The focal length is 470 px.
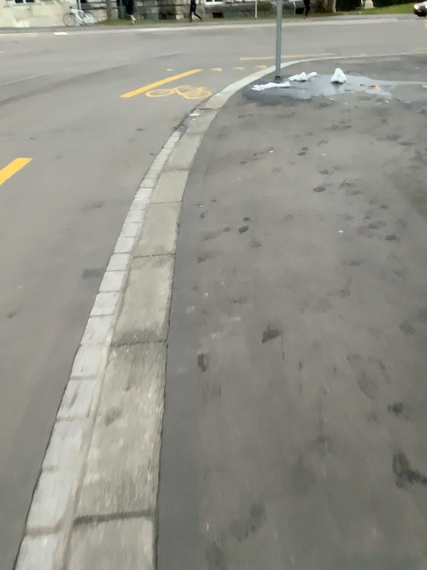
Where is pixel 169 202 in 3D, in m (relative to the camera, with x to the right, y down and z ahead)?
(-0.32, -0.56, 3.43)

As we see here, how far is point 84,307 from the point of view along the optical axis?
93.9 inches

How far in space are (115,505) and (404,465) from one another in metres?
0.91

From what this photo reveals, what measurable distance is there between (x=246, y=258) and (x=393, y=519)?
158 centimetres

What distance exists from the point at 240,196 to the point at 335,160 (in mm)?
1128

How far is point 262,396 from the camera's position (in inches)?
69.7

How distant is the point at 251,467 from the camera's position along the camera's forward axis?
4.95 ft

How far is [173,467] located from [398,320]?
121 centimetres

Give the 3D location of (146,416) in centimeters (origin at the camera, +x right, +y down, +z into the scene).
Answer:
(-24, 50, 172)

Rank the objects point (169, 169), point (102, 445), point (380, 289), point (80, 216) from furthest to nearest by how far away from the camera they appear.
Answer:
point (169, 169)
point (80, 216)
point (380, 289)
point (102, 445)

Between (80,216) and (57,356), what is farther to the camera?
(80,216)

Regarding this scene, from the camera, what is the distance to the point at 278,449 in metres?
1.56

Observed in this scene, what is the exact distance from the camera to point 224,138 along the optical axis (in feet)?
15.6

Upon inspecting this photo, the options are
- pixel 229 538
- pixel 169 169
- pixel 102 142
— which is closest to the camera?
pixel 229 538

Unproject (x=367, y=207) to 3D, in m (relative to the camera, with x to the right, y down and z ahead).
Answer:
(1.06, -0.49, 3.21)

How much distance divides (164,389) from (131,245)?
4.31 ft

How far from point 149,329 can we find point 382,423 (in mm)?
1057

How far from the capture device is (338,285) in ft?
7.83

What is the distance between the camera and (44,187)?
3.84 meters

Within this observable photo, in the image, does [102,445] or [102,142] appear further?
[102,142]

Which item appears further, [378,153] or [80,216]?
[378,153]

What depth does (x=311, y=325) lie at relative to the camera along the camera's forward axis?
6.96ft

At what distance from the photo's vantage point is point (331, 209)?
3195 mm
